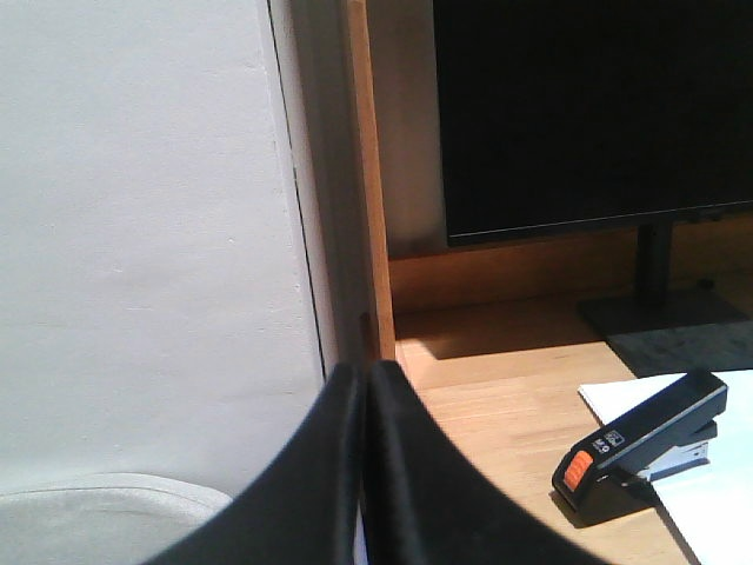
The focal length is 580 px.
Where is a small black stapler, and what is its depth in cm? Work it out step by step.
Location: (657, 440)
Endpoints: (568, 503), (725, 405)
Apparent span = sqrt((725 - 568)**2 + (503 - 405)**2) = 185 px
Physical span ~ 13.9 cm
Distance from the camera = focal length * physical span / apparent span = 580 * 13.9 / 185 = 43.6 cm
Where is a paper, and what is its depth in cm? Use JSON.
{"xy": [707, 499], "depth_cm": 43.1}
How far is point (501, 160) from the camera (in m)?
0.576
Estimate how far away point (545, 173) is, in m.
0.582
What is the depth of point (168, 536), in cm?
52.8
